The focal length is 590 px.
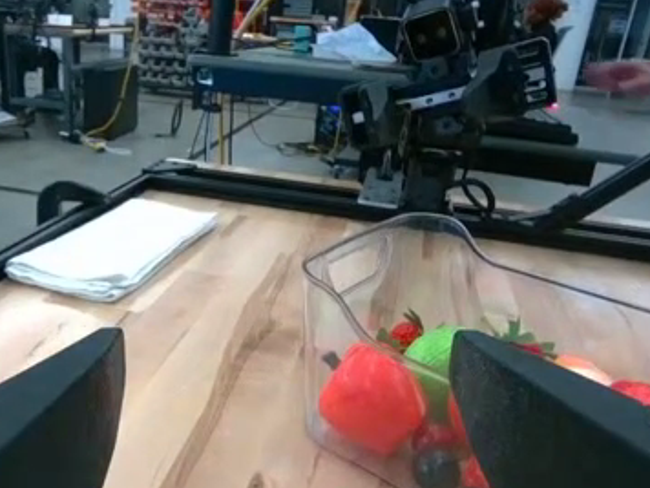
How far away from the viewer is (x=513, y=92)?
565 mm

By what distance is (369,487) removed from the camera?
0.35 metres

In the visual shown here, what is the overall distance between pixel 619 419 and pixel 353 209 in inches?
28.97

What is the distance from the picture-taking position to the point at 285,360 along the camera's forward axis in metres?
0.46

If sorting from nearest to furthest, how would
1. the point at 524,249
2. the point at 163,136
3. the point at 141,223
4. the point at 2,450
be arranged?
the point at 2,450 → the point at 141,223 → the point at 524,249 → the point at 163,136

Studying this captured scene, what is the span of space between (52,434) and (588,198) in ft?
2.71

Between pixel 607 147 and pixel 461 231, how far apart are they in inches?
27.66

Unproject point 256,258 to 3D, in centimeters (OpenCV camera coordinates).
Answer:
(-7.4, 1.6, 61.9)

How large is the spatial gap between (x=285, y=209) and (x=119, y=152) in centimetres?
319.2

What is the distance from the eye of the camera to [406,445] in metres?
0.34

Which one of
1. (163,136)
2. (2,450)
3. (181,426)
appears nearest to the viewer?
(2,450)

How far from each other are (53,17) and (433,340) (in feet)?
14.72

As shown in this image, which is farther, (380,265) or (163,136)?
(163,136)

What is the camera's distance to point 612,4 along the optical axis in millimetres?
4377

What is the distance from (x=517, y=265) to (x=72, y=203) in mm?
563

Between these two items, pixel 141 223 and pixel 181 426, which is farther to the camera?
pixel 141 223

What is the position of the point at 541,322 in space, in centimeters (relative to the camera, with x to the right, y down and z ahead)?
(20.2, 7.5, 59.6)

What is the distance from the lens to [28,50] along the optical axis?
4.11m

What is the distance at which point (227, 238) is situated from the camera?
657 millimetres

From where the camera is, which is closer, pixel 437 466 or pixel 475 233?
pixel 437 466

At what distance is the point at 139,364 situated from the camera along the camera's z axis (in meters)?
0.43

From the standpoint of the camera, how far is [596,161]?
3.490 feet

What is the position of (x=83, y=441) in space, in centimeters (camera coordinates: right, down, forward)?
(-3.4, 2.8, 8.0)
